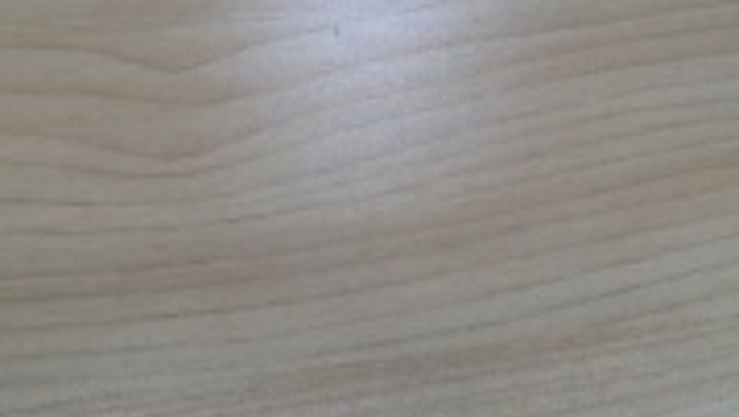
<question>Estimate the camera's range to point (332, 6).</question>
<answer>20.0 centimetres.</answer>
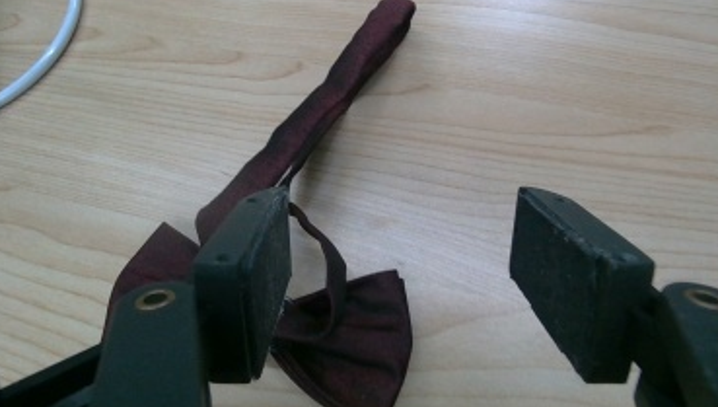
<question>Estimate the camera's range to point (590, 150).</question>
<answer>19.0 centimetres.</answer>
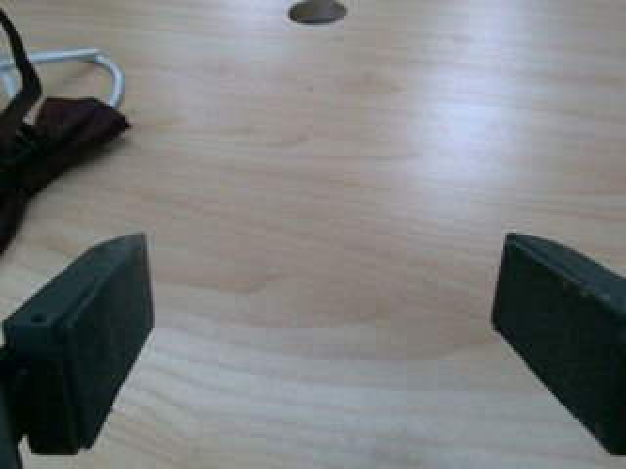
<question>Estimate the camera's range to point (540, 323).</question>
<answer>8.5 centimetres.</answer>
